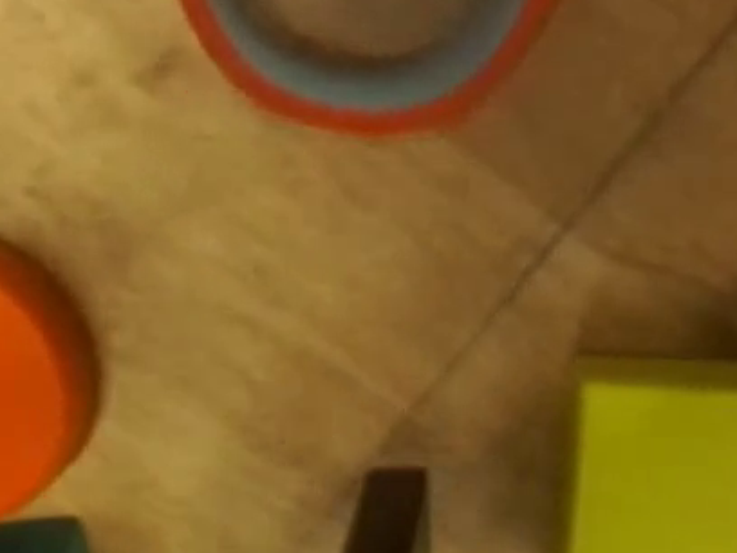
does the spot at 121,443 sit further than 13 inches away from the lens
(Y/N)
N
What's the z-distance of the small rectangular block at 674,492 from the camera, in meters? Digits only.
0.164
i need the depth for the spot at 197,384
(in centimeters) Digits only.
17.2
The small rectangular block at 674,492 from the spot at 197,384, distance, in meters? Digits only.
0.062
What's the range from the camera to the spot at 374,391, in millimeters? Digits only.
172
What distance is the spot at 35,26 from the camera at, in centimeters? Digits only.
15.9
